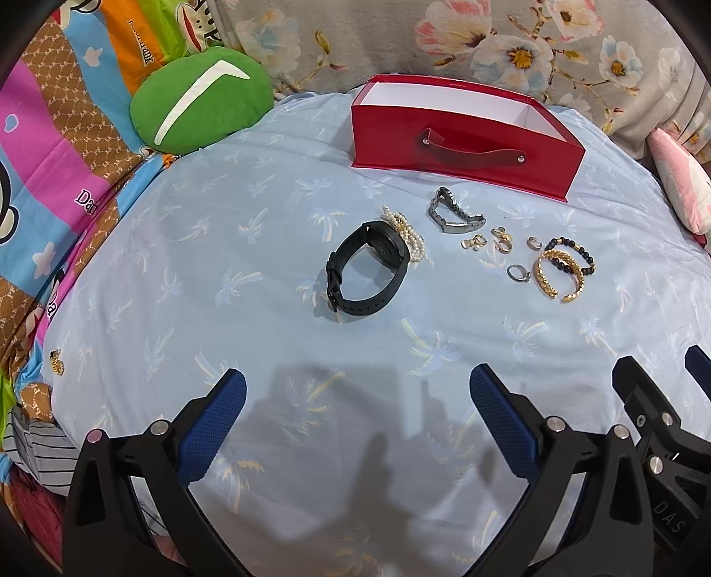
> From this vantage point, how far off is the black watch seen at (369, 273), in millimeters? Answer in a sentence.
From where the picture was taken, the black watch seen at (369, 273) is about 244 mm away.
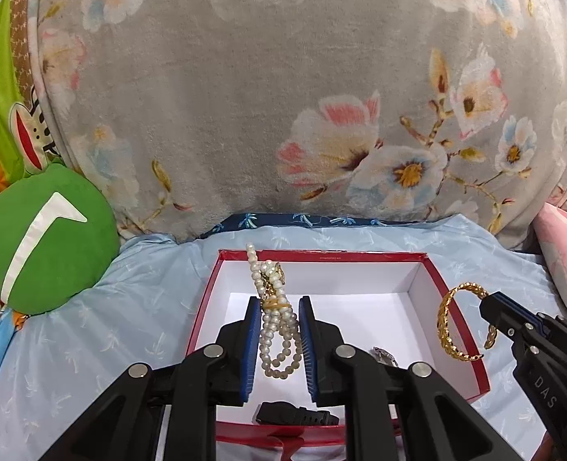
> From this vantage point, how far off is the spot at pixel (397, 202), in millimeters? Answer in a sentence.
From where the picture was taken, the spot at pixel (397, 202) is about 497 mm away.
